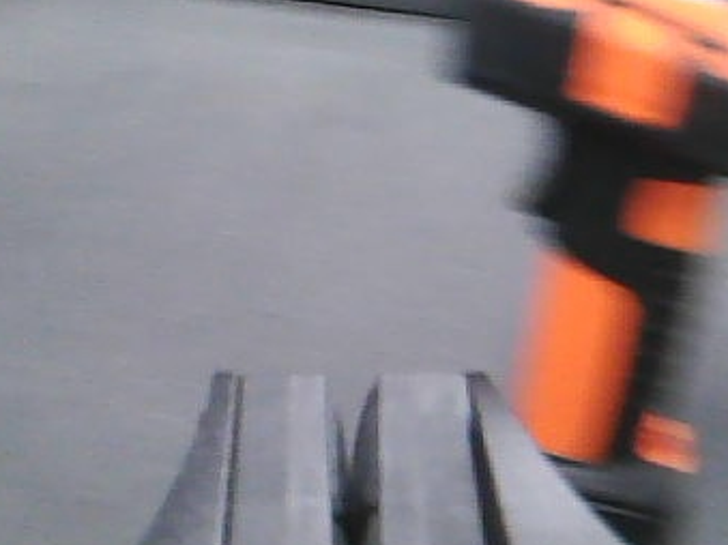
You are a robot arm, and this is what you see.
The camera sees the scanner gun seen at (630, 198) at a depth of 299 millimeters.
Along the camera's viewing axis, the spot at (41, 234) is 507 millimeters out.
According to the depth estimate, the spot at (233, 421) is 104 millimeters from the camera.
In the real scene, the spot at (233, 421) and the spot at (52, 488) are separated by 265 millimeters, point to point.
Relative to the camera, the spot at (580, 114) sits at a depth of 274 millimeters.
